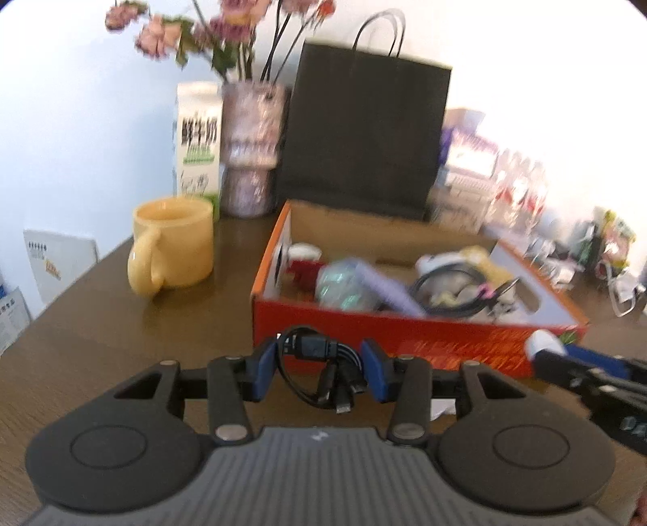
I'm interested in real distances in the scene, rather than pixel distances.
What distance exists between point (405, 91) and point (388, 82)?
0.031 m

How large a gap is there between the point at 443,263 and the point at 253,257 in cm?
24.6

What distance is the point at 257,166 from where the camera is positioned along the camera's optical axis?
48.6 centimetres

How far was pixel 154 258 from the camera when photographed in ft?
0.915

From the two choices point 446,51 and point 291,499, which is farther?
point 446,51

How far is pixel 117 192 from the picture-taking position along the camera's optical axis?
0.627 meters

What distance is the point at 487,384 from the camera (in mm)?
82

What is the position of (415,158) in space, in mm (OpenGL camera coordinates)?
(157, 186, -464)

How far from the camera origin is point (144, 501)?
33 mm

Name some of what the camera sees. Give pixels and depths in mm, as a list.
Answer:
- cardboard box [404, 336]: 206 mm

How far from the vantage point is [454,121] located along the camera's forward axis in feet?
1.590

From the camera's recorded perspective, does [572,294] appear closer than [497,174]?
Yes

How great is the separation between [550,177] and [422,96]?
16.94 inches

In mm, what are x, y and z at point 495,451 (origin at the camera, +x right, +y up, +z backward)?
(36, -37, -46)

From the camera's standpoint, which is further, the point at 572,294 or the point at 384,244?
the point at 572,294

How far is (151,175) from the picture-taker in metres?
0.607

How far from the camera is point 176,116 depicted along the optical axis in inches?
15.43

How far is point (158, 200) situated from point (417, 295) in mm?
326
